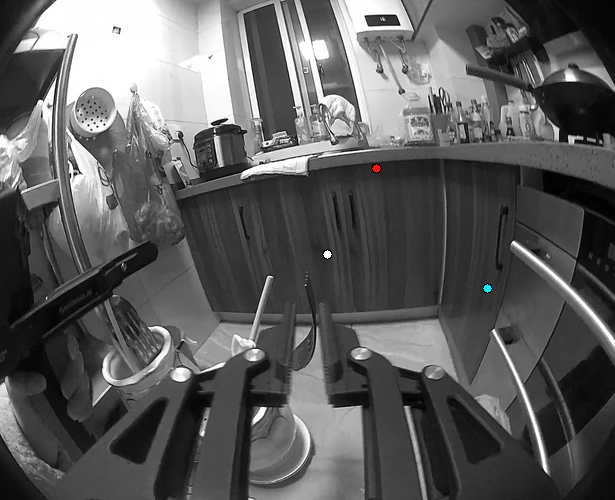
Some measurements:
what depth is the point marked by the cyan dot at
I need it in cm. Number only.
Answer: 47.9
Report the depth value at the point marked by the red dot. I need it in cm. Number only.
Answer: 80.5
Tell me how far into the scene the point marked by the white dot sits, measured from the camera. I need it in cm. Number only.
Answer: 98.1
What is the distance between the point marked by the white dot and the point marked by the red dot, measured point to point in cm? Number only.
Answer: 40.1
